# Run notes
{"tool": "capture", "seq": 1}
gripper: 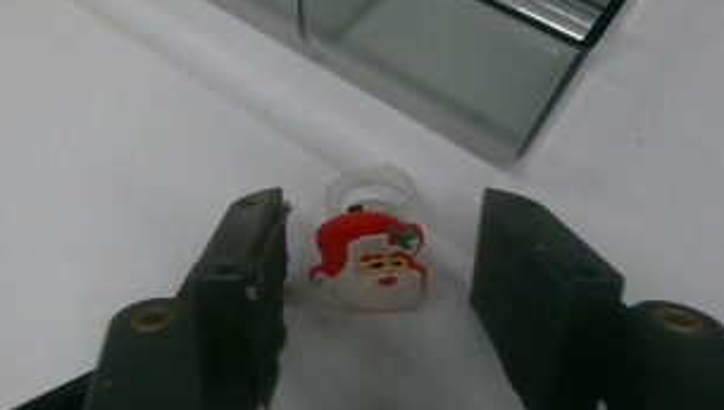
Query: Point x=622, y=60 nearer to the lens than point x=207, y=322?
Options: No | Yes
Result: No
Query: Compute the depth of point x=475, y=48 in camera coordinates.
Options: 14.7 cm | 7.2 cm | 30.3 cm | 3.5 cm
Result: 14.7 cm
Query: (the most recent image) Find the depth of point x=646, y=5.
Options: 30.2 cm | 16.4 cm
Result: 16.4 cm
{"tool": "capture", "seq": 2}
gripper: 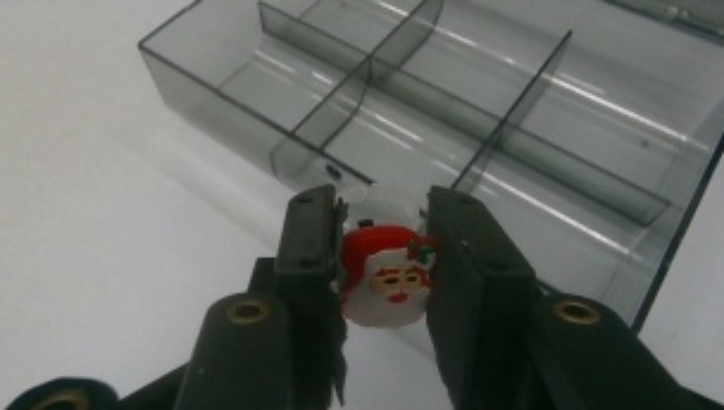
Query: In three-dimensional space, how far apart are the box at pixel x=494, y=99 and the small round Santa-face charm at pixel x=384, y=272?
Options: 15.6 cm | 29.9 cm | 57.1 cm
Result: 15.6 cm
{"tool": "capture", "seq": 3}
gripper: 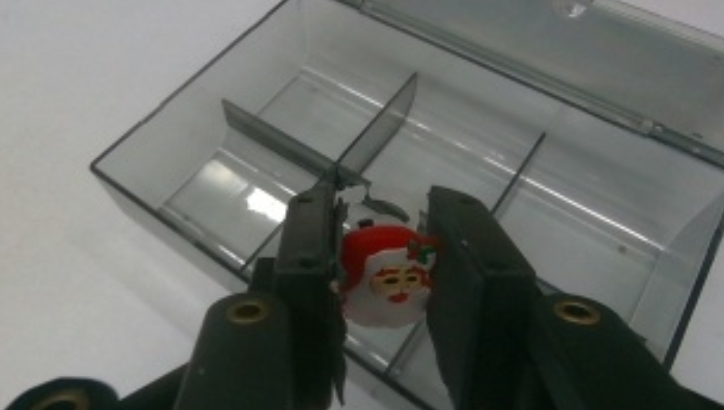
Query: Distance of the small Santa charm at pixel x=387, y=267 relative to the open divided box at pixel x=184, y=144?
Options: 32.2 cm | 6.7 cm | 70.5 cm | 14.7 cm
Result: 14.7 cm
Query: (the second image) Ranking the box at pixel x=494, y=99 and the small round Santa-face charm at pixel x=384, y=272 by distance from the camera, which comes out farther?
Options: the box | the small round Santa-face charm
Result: the box
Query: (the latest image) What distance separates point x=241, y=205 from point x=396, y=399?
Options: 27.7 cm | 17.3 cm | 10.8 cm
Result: 10.8 cm
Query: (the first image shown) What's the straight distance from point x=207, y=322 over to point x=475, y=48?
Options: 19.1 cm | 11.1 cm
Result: 11.1 cm
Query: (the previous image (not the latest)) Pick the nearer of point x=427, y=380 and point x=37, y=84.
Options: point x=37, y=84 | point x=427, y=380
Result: point x=427, y=380
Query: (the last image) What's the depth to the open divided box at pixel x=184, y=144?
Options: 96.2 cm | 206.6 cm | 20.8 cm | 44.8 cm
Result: 20.8 cm
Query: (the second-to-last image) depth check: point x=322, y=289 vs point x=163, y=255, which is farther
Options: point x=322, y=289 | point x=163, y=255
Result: point x=163, y=255
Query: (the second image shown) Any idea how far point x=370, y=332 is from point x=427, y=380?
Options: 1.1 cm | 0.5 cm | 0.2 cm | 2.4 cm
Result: 2.4 cm
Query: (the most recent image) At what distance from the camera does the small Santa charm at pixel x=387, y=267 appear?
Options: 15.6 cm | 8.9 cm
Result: 8.9 cm
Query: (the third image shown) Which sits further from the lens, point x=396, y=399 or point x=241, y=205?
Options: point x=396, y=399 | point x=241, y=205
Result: point x=241, y=205
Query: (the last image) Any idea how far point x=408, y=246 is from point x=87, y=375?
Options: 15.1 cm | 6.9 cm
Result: 15.1 cm
